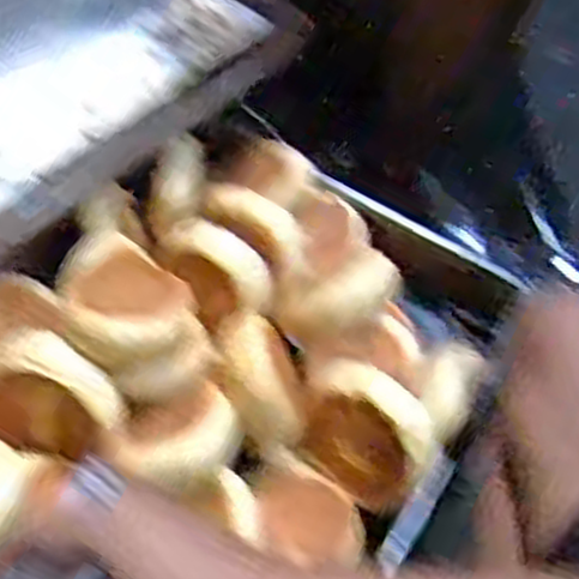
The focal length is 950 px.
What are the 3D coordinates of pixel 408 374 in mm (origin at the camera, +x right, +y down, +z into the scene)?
(90, 64, 746)

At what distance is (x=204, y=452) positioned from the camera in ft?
2.104

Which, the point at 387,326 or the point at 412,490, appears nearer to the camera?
the point at 412,490

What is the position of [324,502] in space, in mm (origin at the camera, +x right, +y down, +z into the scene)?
(24, 151, 700)

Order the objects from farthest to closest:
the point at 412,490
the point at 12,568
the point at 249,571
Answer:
the point at 412,490, the point at 12,568, the point at 249,571

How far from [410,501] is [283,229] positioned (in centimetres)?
22.6

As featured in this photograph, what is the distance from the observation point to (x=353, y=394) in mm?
665

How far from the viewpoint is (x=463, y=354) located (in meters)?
0.681

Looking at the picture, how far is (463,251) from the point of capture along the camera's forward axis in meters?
0.809

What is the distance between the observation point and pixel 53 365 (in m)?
0.606

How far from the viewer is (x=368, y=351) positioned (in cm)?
73.9

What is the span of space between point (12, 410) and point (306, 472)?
213mm

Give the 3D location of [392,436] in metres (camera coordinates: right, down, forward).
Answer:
(0.069, 0.099, 0.663)

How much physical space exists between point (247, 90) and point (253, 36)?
5.1cm

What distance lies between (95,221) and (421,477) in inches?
12.23

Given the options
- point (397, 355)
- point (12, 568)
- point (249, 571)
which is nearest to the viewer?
point (249, 571)

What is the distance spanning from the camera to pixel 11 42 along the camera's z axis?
2.645ft

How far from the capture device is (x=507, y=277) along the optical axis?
0.810 meters

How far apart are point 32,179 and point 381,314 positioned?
0.285 m

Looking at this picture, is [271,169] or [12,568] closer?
[12,568]

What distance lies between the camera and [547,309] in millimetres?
640

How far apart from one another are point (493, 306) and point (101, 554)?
1.308 feet
